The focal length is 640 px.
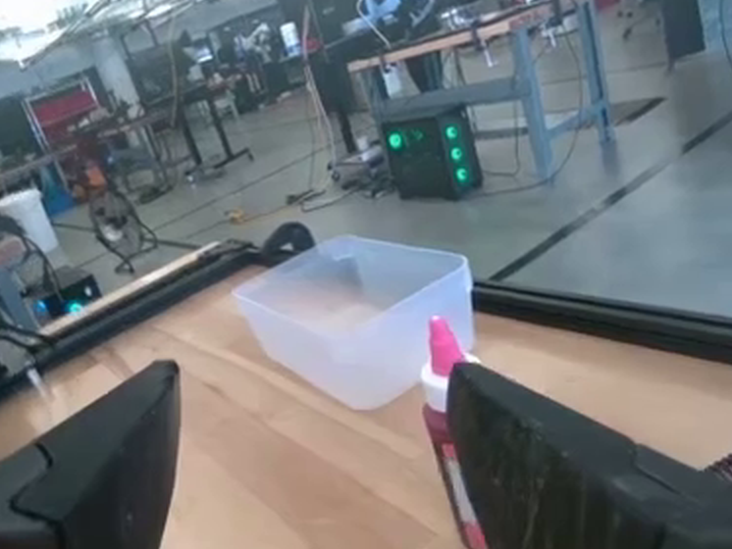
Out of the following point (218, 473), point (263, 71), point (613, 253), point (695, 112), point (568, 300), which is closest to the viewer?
point (218, 473)

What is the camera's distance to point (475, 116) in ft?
13.017

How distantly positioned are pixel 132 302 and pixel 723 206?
8.521 ft

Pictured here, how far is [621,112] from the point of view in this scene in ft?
13.831

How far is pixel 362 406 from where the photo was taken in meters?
0.453

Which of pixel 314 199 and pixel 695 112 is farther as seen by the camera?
pixel 314 199

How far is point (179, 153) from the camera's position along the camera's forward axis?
15.167 feet

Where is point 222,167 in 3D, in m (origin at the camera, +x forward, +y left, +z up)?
(4.756, 1.098, 0.816)

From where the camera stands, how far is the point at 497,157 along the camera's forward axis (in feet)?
12.747

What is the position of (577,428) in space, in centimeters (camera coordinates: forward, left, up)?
(8.4, -2.6, -1.9)

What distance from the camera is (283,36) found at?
4734 millimetres

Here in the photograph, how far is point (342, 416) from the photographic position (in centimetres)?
45.4

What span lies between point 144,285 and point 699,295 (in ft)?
6.174

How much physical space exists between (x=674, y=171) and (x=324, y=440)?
10.482ft

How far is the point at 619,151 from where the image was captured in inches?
145.90

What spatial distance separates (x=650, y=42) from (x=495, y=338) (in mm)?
4297

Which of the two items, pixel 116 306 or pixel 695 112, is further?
pixel 695 112

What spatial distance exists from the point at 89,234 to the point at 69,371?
3769 mm

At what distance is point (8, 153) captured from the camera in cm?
407.9

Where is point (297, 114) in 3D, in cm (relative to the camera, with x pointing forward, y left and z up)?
(484.9, 53.7, 121.8)

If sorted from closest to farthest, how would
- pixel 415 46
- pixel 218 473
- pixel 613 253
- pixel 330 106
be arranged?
1. pixel 218 473
2. pixel 613 253
3. pixel 415 46
4. pixel 330 106

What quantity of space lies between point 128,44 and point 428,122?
2.325 m

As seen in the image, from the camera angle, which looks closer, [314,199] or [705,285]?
[705,285]
